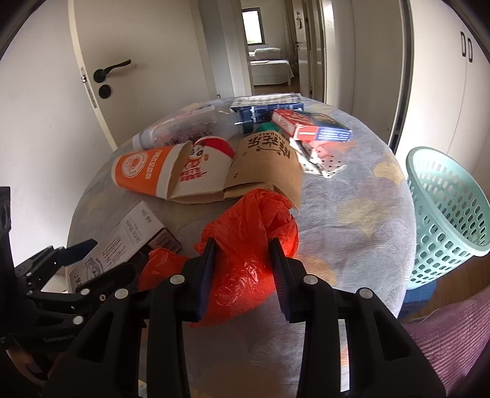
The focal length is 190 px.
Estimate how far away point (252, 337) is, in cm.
11.2
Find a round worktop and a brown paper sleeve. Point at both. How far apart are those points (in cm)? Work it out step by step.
Round worktop: at (352, 220), depth ≈ 16.4 cm
Brown paper sleeve: at (266, 165), depth ≈ 16.9 cm
Gap in the image plane ≈ 10.0 cm
Depth gap = 16.9 − 16.4 = 0.5 cm
Distance = √(gap in the image plane² + depth gap²) = √(10.0² + 0.5²) = 10.0 cm
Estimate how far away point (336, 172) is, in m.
0.20
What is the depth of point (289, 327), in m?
0.11
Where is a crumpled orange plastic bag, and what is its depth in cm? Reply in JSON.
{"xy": [245, 245], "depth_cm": 11.0}
